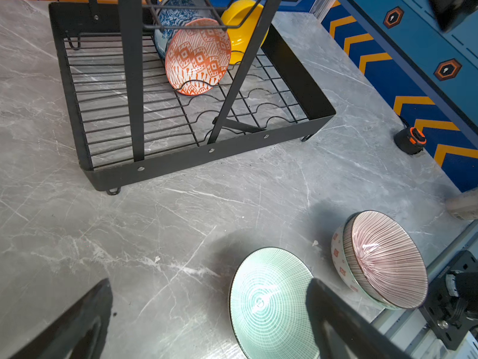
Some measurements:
What's the spacing between the jaw tips and the pinkish striped bowl at 386,263? Give it in centimetres. Just the number.
34.5
Measure the gap from the fingertips to the blue-white floral bowl at 173,16. Give it in centimetres. Just the number.
42.9
